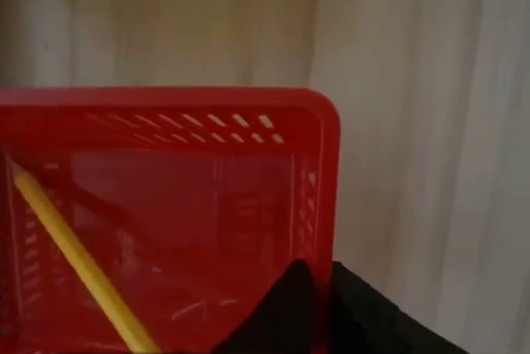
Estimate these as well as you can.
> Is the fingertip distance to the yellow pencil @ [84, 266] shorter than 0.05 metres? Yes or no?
No
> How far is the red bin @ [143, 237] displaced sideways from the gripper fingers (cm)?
Left: 6.5 centimetres
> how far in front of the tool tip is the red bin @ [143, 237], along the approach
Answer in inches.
1.4 inches
